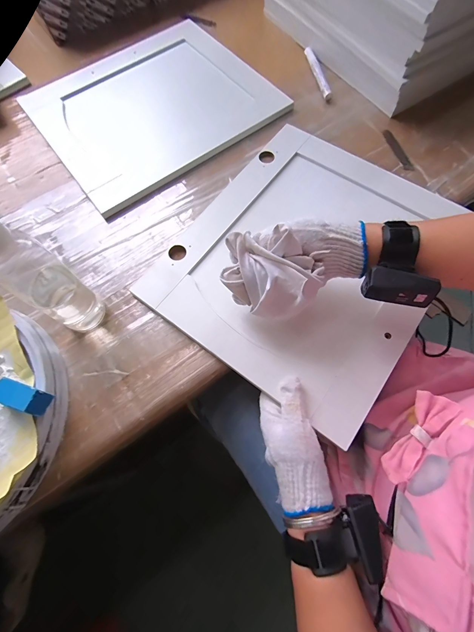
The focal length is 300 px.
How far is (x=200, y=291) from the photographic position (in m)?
0.410

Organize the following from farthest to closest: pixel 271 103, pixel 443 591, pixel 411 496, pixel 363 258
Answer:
pixel 271 103 > pixel 363 258 > pixel 411 496 > pixel 443 591

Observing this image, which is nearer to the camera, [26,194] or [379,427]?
[379,427]

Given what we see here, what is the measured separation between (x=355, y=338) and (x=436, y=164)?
0.342 m

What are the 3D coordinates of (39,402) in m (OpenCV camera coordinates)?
(-0.208, 0.091, 0.314)

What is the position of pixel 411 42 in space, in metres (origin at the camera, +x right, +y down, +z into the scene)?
(0.251, -0.392, 0.428)

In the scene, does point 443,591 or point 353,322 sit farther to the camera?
point 353,322

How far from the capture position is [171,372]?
0.383m

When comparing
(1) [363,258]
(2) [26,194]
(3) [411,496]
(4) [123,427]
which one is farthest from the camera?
(2) [26,194]

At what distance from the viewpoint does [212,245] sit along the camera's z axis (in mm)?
433

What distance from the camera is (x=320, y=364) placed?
36.7cm

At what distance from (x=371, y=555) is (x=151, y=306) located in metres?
0.369

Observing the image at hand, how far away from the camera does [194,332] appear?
38.7 cm

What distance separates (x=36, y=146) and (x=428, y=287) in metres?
0.643

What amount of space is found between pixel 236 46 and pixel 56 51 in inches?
14.70

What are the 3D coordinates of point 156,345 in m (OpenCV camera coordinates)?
(-0.107, 0.039, 0.396)

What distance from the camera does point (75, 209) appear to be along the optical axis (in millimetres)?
476

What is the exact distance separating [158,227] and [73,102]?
1.084 ft

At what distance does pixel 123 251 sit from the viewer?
44.7cm

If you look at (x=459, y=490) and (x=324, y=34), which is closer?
(x=459, y=490)

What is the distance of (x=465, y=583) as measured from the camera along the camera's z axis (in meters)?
0.173

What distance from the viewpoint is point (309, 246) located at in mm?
323

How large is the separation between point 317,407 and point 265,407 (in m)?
0.061
